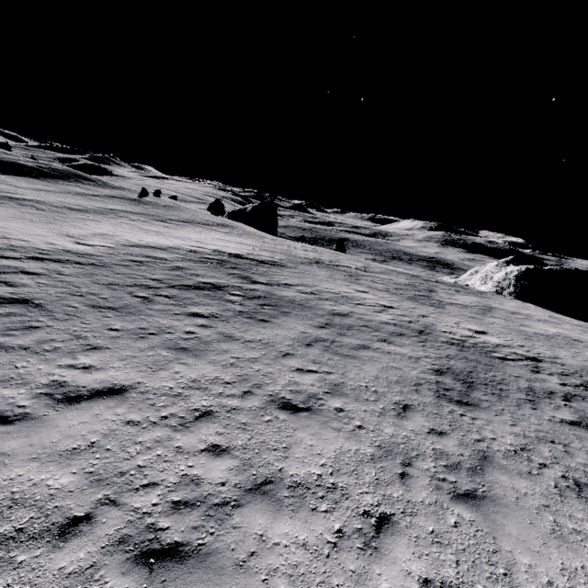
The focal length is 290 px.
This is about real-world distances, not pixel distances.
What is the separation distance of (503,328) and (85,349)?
916 inches

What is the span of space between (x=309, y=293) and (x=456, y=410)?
10778 mm

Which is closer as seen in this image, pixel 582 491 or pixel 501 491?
pixel 501 491

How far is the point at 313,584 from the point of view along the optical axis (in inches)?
161

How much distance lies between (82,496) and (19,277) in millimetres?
11128

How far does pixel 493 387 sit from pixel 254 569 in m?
11.0

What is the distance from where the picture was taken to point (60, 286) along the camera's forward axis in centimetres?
1177

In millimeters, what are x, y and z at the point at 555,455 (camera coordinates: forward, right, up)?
(8094, 7196, -4439)

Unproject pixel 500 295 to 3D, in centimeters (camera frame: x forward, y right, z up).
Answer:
(3438, 2412, -16)

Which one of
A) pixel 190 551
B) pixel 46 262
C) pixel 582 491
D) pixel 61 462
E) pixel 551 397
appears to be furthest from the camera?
pixel 46 262

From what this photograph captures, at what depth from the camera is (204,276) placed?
1728 cm

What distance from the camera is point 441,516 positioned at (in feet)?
18.1

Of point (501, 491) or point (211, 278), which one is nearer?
point (501, 491)

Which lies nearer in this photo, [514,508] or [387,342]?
[514,508]

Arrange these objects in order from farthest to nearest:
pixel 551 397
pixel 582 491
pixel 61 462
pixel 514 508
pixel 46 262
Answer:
pixel 46 262 > pixel 551 397 > pixel 582 491 > pixel 514 508 > pixel 61 462

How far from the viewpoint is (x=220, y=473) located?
5.42 metres

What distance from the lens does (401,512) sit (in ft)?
17.8

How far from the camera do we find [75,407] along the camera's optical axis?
619 centimetres

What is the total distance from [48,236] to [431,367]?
22.7 meters

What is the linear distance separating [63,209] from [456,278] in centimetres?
5540

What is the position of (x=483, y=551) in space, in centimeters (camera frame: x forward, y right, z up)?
(504, 325, -442)

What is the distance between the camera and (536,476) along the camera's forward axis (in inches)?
280

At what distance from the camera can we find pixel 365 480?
5.94m
